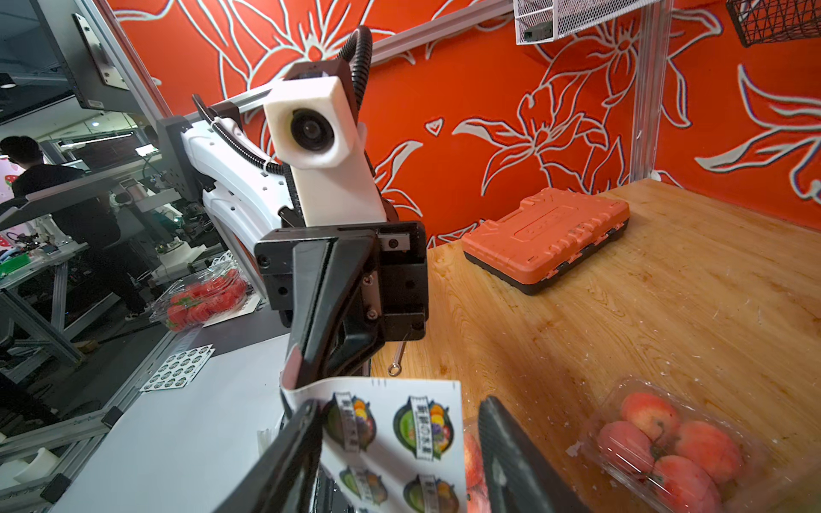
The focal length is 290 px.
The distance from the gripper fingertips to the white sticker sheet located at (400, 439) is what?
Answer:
Something like 1.0 centimeters.
